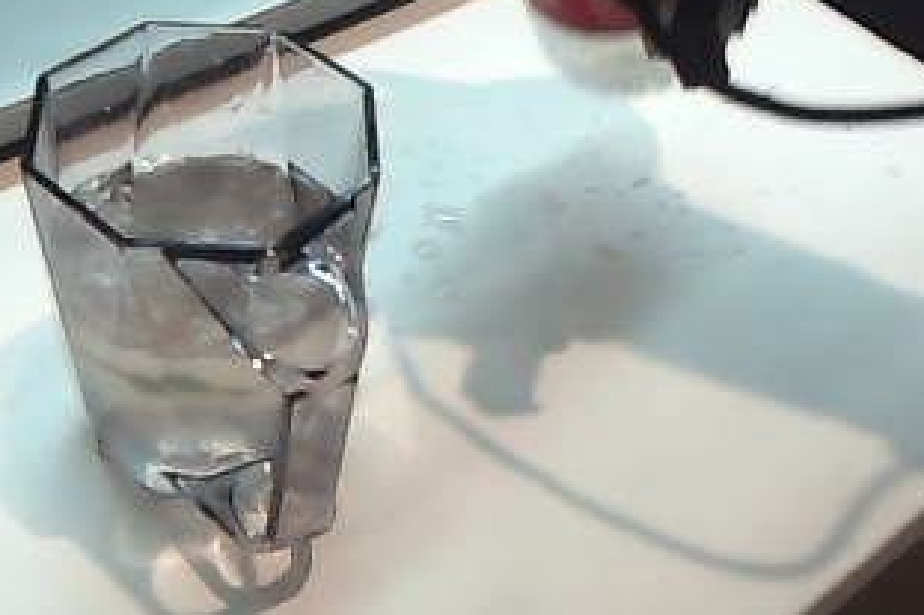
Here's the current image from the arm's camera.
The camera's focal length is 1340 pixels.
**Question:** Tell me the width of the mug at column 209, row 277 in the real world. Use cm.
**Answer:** Close to 7.1 cm.

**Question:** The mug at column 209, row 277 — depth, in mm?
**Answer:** Approximately 269 mm.

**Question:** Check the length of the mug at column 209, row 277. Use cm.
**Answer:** It measures roughly 12.6 cm.

